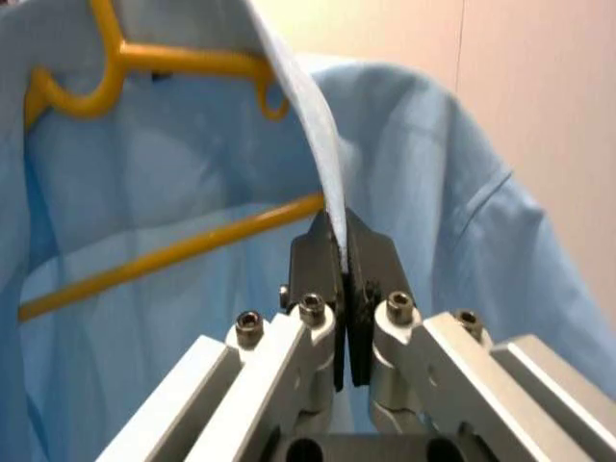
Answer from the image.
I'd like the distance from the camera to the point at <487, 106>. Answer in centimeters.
Depth: 57.2cm.
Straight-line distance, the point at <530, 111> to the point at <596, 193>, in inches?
5.5in or so.
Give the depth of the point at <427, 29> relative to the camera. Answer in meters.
Looks like 0.651m.
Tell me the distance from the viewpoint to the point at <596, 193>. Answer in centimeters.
Somewhere near 47.2cm.
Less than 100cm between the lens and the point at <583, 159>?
yes
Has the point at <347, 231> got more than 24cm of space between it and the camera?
no
